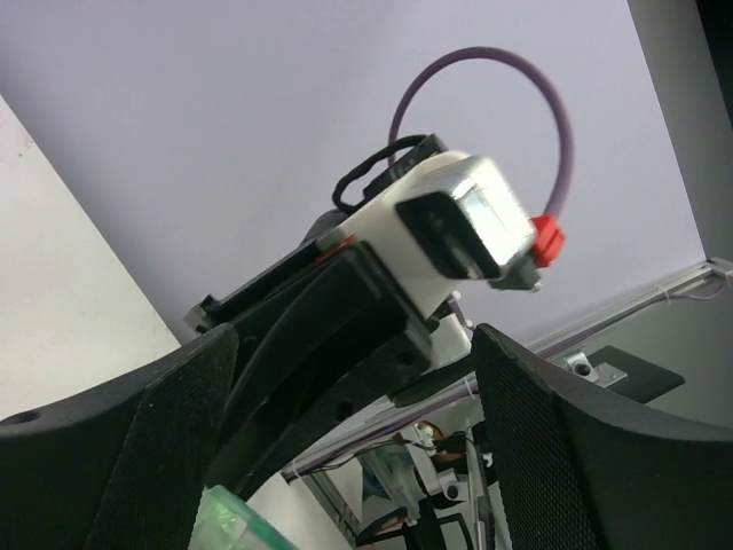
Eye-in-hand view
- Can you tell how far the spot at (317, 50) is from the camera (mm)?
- Roughly 715mm.
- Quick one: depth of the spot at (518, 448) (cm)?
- Close to 10.6cm.
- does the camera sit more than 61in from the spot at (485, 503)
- No.
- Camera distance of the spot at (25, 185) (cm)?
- The depth is 64.0cm.
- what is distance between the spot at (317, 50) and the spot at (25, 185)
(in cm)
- That's roughly 48.0cm.
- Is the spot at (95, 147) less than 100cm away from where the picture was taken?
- Yes.
